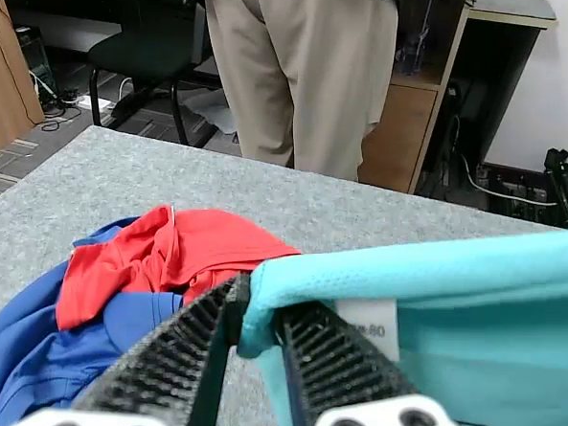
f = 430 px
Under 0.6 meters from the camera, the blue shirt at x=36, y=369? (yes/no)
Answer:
yes
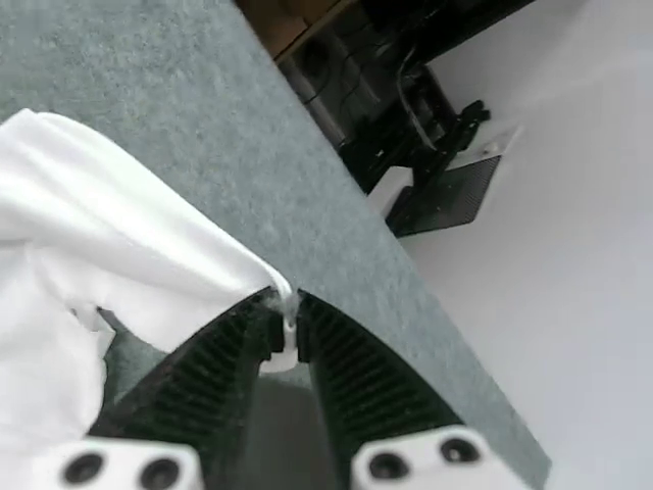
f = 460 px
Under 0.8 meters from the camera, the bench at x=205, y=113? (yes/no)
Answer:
yes
